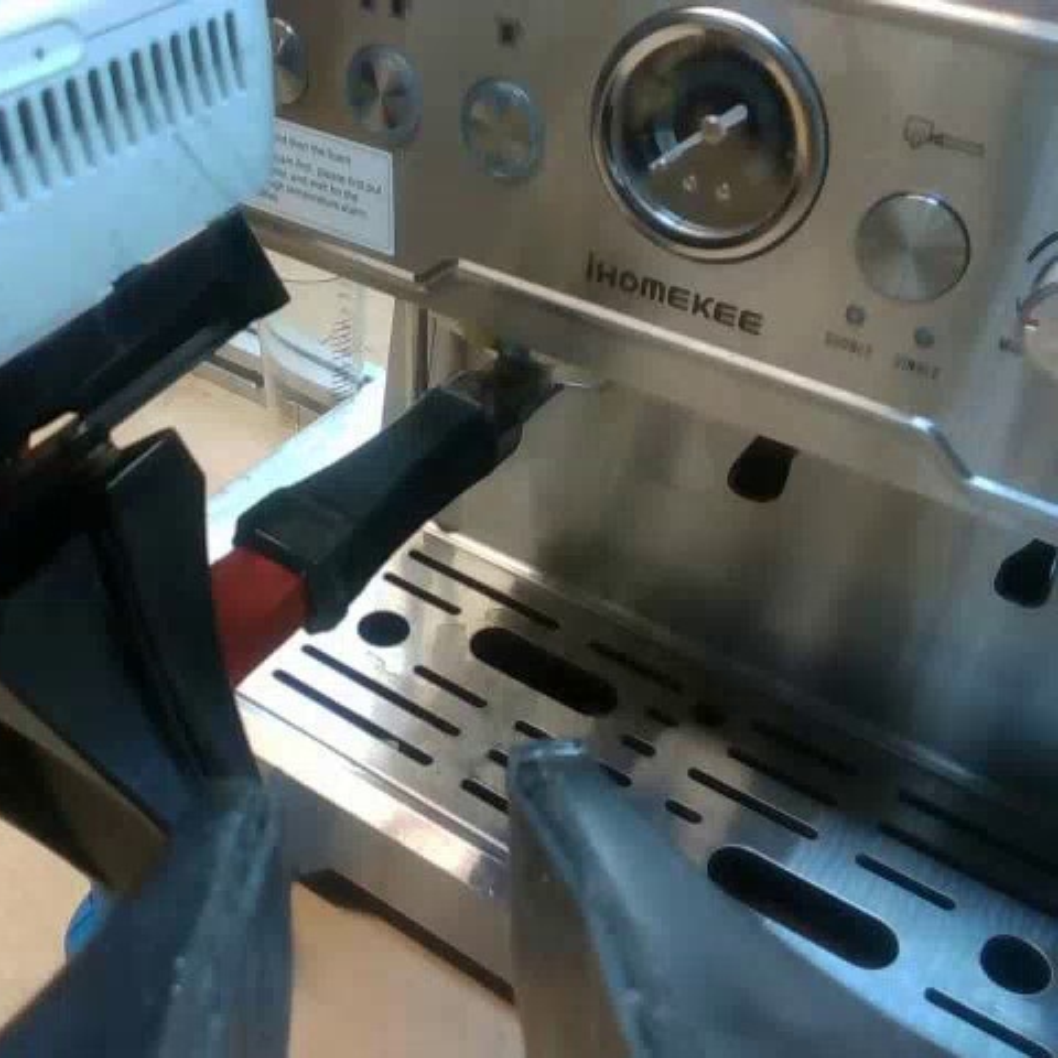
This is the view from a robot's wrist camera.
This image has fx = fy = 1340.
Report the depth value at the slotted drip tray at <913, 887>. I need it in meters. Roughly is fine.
~0.39 meters

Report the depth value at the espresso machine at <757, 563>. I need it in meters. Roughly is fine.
~0.43 meters

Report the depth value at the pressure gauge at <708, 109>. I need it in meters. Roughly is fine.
~0.24 meters

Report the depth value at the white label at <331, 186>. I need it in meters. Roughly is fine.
~0.31 meters

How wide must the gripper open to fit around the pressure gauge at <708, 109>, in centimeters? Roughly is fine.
~5 centimeters

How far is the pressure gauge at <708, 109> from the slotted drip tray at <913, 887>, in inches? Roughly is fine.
~10 inches

